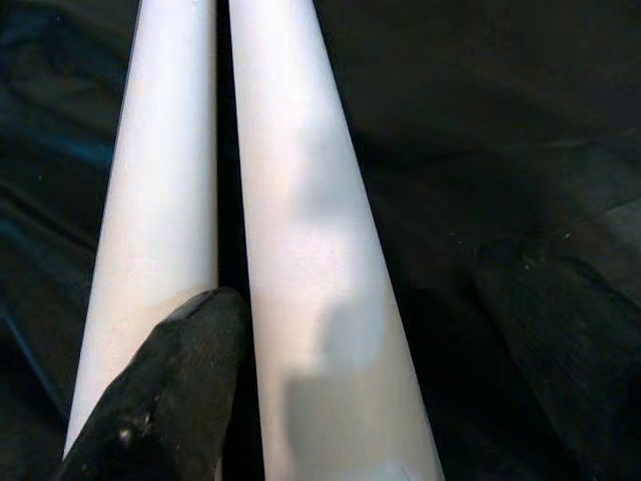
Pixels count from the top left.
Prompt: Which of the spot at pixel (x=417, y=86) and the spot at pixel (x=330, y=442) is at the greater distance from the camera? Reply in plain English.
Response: Seen from the camera, of the spot at pixel (x=417, y=86) and the spot at pixel (x=330, y=442) the further one is the spot at pixel (x=417, y=86).

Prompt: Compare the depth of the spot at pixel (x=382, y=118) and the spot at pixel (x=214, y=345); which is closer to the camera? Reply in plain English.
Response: The spot at pixel (x=382, y=118) and the spot at pixel (x=214, y=345) differ in depth, and the closer of them is the spot at pixel (x=214, y=345).

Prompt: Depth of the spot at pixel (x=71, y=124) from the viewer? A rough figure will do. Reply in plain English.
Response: From the lens, the spot at pixel (x=71, y=124) is about 17 cm away.

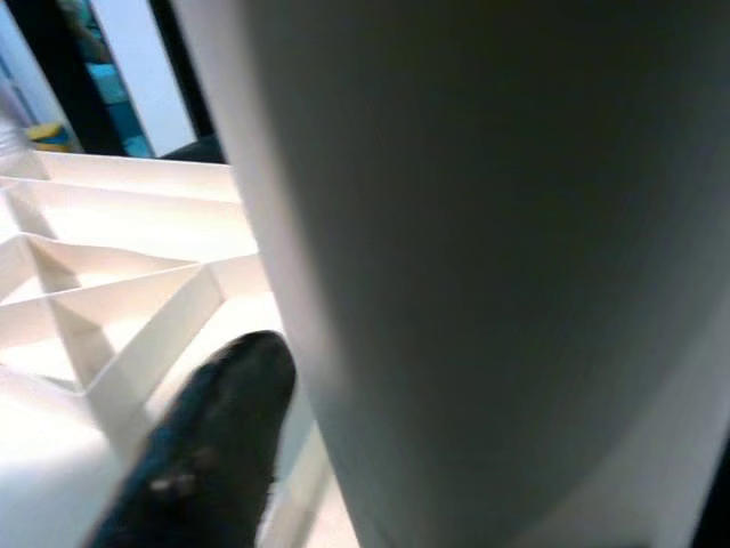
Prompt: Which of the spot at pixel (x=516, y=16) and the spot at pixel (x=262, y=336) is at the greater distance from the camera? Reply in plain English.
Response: Seen from the camera, of the spot at pixel (x=516, y=16) and the spot at pixel (x=262, y=336) the further one is the spot at pixel (x=262, y=336).

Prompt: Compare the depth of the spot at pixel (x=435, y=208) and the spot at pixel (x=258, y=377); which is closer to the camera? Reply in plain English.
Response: The spot at pixel (x=435, y=208) and the spot at pixel (x=258, y=377) differ in depth, and the closer of them is the spot at pixel (x=435, y=208).

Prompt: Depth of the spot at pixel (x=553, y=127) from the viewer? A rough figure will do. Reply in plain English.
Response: From the lens, the spot at pixel (x=553, y=127) is about 5 cm away.

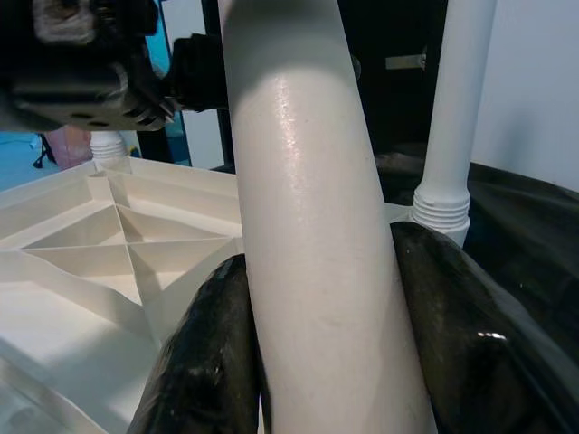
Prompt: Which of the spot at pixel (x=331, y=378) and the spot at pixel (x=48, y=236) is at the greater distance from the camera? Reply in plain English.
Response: Seen from the camera, of the spot at pixel (x=331, y=378) and the spot at pixel (x=48, y=236) the further one is the spot at pixel (x=48, y=236).

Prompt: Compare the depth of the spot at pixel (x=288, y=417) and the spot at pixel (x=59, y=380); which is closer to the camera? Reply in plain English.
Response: The spot at pixel (x=288, y=417) and the spot at pixel (x=59, y=380) differ in depth, and the closer of them is the spot at pixel (x=288, y=417).

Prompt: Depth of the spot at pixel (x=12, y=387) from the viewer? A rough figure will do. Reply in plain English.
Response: From the lens, the spot at pixel (x=12, y=387) is about 21 cm away.

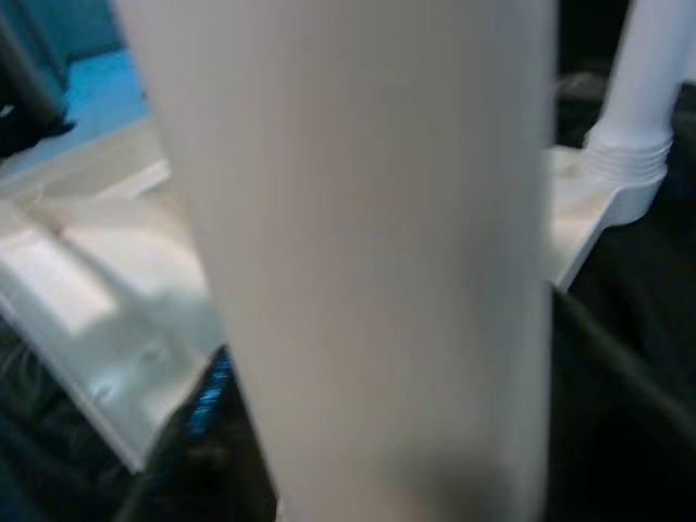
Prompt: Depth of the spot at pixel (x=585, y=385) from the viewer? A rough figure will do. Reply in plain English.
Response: From the lens, the spot at pixel (x=585, y=385) is about 6 cm away.

